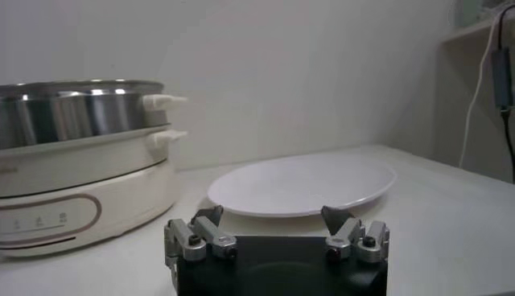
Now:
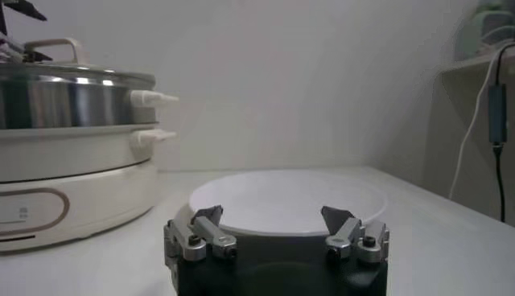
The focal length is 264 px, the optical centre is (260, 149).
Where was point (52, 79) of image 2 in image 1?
[70, 94]
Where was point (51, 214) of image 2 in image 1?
[87, 217]
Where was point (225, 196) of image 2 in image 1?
[239, 187]
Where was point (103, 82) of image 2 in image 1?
[116, 91]
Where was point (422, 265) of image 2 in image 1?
[432, 230]
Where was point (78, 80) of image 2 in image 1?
[93, 92]
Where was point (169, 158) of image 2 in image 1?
[182, 155]
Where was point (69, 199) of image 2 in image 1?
[100, 202]
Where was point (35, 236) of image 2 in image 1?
[75, 237]
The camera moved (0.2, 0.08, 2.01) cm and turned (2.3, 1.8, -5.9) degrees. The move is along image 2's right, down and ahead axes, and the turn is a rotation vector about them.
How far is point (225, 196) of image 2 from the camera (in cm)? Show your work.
In image 1: (239, 187)
Lens distortion: small
Without the rotation = (239, 187) rotated by (-2.3, -1.8, 5.9) degrees = (226, 195)
Parallax in x = 226 − 225 = 1 px, too small to triangulate
Depth ≈ 47.9 cm
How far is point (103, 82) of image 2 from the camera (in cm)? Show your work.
In image 1: (116, 91)
Lens distortion: small
Without the rotation = (116, 91) rotated by (-2.3, -1.8, 5.9) degrees = (113, 86)
Parallax in x = 113 − 103 = 10 px
Pixels from centre = 113 − 260 = -147 px
Depth = (focal length × move right − pixels from centre × move ahead) / parallax = (264 × 0.2 − (-147) × 2.01) / 10 = (52.8 − (-295.47)) / 10 = 348.27 / 10 = 34.8 cm
